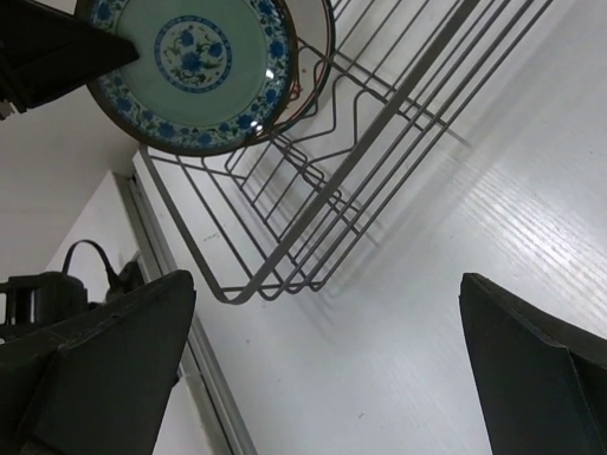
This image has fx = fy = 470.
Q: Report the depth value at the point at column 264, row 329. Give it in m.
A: Roughly 0.453 m.
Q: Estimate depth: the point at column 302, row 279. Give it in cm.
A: Estimated at 43.6 cm.
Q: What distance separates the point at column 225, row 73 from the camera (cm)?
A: It's roughly 35.0 cm from the lens.
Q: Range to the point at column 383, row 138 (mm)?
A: The depth is 411 mm.
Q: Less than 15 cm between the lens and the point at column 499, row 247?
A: No
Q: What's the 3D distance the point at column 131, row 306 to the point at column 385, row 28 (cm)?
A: That's roughly 41.1 cm.
